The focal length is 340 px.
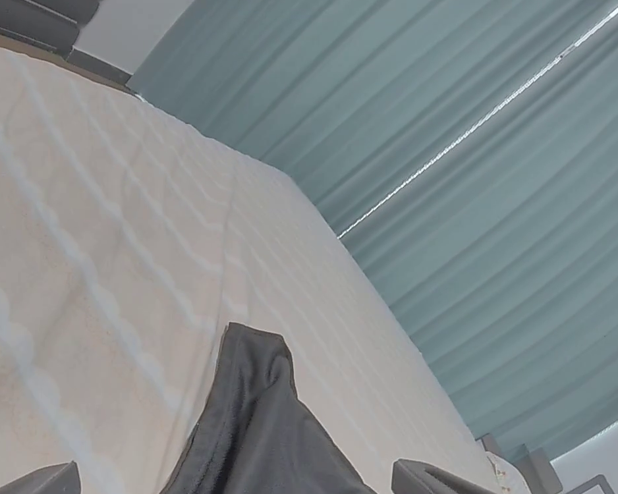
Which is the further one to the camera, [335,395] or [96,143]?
[335,395]

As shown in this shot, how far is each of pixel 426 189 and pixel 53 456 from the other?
1.661 meters

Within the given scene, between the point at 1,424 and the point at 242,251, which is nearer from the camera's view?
the point at 1,424

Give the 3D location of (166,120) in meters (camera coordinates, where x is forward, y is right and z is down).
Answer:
(0.600, -0.259, -0.247)

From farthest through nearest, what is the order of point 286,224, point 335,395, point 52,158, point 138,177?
point 286,224
point 335,395
point 138,177
point 52,158

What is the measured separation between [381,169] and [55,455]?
164.8 centimetres

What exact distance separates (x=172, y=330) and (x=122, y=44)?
2.174m

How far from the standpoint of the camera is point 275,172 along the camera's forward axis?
1.228m

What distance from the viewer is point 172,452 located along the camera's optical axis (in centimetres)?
16.9

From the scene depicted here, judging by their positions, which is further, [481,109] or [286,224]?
[481,109]

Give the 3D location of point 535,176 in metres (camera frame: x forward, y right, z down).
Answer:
(1.476, 1.043, -0.346)

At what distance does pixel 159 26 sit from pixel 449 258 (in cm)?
205.4

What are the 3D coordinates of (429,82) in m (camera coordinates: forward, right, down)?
(1.551, 0.576, -0.770)

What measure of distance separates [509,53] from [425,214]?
891 millimetres

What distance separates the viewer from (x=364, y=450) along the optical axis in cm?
37.9

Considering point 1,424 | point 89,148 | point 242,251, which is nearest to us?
point 1,424

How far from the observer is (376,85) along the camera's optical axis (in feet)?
5.269

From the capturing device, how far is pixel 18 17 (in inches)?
42.56

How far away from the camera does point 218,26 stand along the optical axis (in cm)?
176.2

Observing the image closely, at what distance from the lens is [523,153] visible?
1.482 m

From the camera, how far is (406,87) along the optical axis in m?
1.575

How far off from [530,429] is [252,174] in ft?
6.088

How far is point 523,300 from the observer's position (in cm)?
151.3
